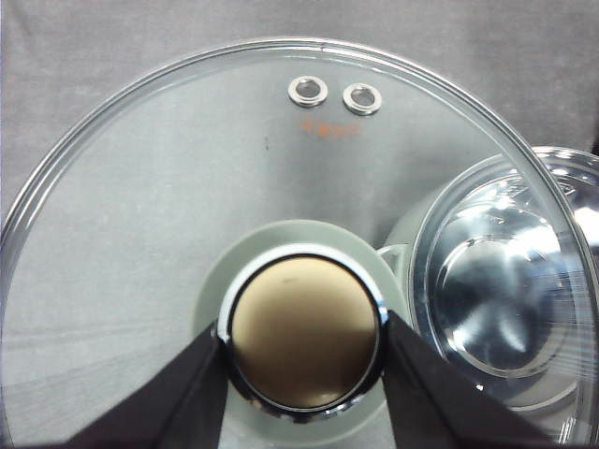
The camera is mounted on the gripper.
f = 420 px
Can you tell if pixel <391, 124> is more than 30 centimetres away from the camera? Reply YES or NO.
YES

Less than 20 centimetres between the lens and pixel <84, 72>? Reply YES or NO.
NO

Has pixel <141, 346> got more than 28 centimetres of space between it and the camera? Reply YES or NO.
YES

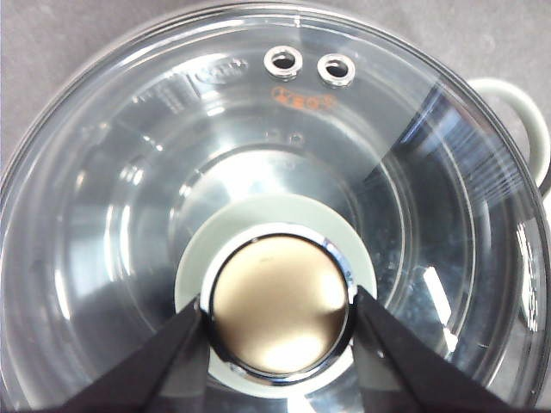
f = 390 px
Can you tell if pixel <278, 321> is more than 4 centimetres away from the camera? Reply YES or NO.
YES

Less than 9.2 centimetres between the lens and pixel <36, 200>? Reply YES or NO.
NO

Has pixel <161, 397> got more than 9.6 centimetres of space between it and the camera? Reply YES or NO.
NO

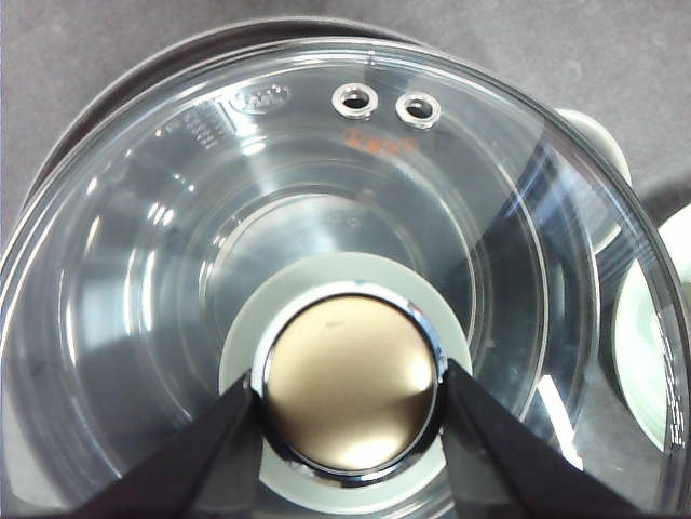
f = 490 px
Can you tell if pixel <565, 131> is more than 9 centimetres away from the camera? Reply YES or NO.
YES

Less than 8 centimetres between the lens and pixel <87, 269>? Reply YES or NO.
NO

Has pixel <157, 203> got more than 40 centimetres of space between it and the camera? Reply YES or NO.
NO

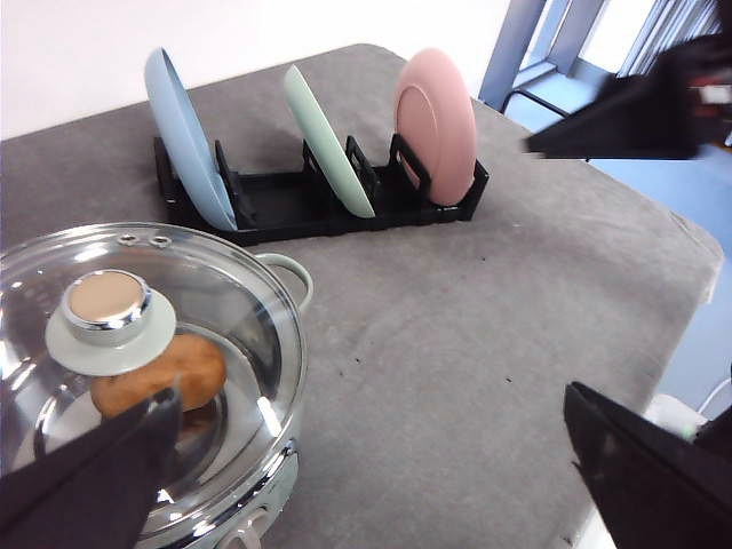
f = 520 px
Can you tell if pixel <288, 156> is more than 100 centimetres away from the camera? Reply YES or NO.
NO

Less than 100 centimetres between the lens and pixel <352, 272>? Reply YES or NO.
YES

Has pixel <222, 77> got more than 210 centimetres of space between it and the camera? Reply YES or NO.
NO

